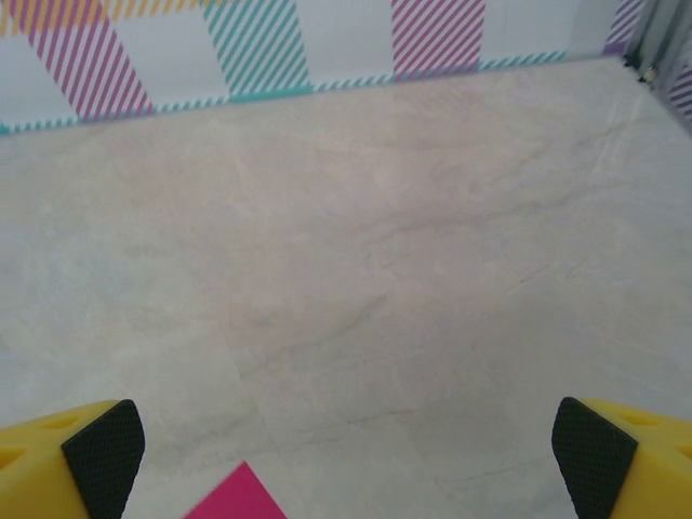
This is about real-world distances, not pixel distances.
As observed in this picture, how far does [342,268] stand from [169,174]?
0.619 feet

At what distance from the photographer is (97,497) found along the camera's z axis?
79 millimetres

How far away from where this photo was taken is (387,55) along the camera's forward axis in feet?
1.349

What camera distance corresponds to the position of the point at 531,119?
0.344 m

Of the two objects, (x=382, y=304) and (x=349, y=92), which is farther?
(x=349, y=92)

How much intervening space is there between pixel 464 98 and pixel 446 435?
29.0cm

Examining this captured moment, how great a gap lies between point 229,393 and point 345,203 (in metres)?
0.153

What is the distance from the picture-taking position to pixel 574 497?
0.285 feet

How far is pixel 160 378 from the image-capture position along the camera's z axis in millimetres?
243

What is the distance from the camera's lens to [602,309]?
233 mm

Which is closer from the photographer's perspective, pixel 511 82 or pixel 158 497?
pixel 158 497

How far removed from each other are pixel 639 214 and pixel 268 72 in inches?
13.49

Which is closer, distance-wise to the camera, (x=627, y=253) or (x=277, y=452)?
(x=277, y=452)

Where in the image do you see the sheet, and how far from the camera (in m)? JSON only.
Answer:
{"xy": [243, 496], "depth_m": 0.198}

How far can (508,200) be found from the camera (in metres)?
0.292

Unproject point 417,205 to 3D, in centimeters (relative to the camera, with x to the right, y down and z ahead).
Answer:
(5.4, -3.9, 30.0)

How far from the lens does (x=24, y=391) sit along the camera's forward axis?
9.80 inches

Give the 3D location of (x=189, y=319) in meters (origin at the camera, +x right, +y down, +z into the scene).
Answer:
(-0.095, 0.037, 0.266)
